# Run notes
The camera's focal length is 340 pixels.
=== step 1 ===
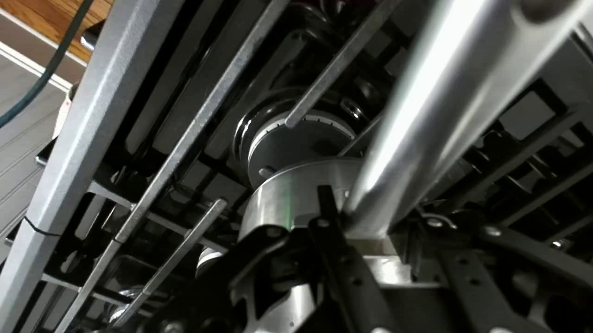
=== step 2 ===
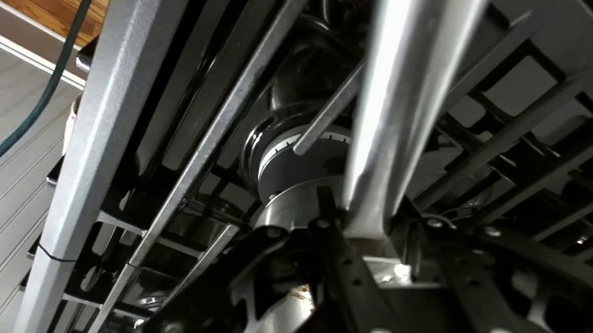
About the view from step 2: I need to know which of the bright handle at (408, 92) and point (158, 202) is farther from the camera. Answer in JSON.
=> {"value": "point (158, 202)"}
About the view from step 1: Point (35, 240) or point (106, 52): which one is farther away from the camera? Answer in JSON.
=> {"value": "point (35, 240)"}
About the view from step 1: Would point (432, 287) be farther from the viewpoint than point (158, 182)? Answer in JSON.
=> {"value": false}
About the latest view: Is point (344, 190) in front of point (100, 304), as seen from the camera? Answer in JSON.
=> {"value": true}
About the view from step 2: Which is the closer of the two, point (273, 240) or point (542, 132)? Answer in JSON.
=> {"value": "point (273, 240)"}
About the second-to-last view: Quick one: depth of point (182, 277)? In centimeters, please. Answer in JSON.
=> {"value_cm": 44.3}
